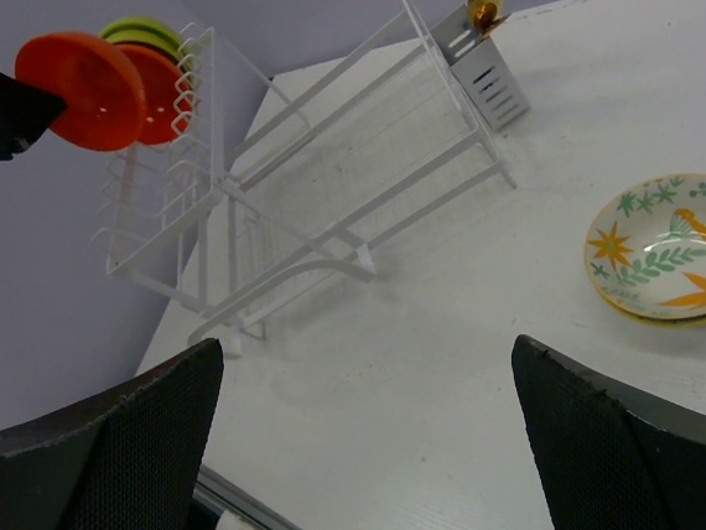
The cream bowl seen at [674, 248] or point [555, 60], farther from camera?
point [555, 60]
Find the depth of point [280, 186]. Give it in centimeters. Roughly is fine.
81 centimeters
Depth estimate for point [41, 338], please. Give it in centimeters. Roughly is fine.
78 centimeters
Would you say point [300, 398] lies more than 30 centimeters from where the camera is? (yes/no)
yes
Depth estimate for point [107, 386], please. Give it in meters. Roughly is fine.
0.85 meters
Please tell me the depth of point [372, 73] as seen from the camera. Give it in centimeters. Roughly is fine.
78 centimeters
